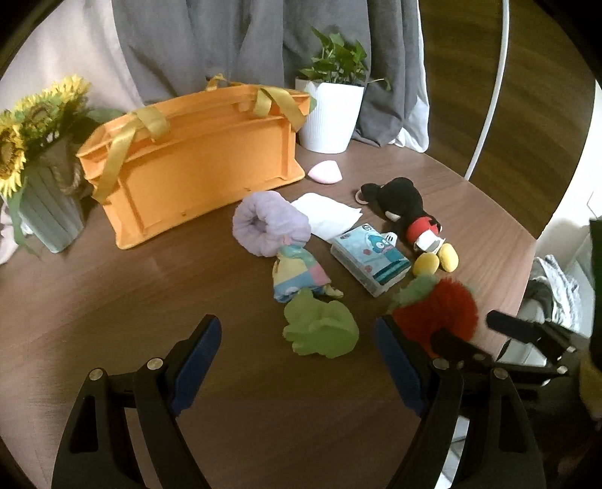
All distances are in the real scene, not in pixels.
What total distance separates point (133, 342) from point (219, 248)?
0.14m

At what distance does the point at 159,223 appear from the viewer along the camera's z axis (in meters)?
0.25

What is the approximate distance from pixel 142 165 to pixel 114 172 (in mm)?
37

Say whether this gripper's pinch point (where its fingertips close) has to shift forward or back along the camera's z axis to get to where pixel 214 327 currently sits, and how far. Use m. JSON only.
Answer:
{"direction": "back", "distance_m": 0.037}

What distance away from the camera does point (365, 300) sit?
0.22 m

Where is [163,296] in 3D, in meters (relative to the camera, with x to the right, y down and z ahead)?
(-0.136, 0.041, 0.204)

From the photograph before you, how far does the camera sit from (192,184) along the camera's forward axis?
9.96 inches

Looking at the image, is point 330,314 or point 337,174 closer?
point 330,314

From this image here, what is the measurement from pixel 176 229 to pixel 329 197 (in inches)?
8.64

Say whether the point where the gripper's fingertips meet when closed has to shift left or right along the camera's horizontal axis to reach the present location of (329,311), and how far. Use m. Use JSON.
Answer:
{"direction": "right", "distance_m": 0.021}

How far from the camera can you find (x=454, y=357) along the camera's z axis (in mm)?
105

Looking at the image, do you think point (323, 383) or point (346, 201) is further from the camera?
point (346, 201)

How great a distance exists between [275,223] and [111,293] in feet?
0.68

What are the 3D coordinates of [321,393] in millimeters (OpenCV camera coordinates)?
(18, 107, 157)

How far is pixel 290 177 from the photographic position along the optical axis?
33.4 centimetres

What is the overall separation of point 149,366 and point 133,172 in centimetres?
22.2

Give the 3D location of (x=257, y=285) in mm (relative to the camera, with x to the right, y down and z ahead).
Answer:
(-40, 28, 222)

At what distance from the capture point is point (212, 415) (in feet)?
0.45

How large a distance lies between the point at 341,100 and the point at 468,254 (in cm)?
33.9

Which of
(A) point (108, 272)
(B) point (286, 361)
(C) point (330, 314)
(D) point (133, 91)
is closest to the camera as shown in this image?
(C) point (330, 314)

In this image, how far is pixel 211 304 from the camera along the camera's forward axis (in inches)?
8.03

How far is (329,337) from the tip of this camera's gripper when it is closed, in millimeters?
39

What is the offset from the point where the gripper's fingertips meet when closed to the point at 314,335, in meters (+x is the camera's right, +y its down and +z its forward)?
(0.011, 0.020, 0.022)

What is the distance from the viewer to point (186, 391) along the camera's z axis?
61mm

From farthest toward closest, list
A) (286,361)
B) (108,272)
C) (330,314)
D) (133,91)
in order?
1. (133,91)
2. (108,272)
3. (286,361)
4. (330,314)

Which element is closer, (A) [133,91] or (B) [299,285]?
(B) [299,285]

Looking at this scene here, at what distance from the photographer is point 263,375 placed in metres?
0.17
